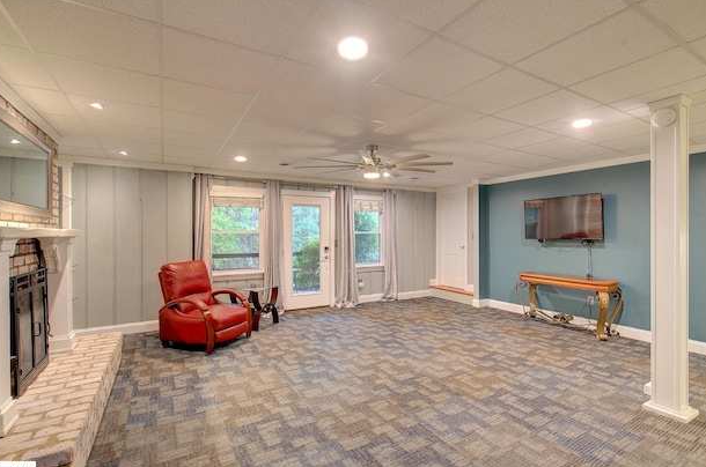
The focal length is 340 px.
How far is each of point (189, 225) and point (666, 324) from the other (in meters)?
5.52

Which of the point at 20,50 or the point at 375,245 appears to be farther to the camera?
the point at 375,245

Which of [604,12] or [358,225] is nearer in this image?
[604,12]

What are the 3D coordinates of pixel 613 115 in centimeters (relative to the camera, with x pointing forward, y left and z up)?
(287, -220, 100)

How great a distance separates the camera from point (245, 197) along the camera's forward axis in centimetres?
565

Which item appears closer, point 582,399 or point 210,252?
point 582,399

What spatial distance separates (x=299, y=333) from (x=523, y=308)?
12.5ft

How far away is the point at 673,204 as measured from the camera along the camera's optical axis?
2.49m

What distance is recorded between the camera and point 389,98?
2.51 meters

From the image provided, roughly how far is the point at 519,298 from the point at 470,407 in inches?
151

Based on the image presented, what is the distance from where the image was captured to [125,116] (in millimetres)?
2906

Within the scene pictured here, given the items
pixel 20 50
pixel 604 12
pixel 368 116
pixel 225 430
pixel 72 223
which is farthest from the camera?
pixel 72 223

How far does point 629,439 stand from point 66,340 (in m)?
4.67

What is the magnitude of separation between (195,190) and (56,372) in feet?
10.1

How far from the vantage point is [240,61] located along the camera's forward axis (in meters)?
1.99

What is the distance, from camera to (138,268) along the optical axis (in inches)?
189

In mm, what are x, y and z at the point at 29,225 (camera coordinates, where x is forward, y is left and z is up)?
(2865, 2731, 63)

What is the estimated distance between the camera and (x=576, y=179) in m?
5.06

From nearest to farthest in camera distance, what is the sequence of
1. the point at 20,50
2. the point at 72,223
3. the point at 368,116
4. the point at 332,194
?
the point at 20,50, the point at 368,116, the point at 72,223, the point at 332,194

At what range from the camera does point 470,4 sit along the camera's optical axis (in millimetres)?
1477

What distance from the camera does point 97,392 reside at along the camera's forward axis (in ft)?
8.05

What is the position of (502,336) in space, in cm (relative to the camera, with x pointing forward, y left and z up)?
(452, -200, -138)

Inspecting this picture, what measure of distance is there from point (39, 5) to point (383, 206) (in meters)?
5.84
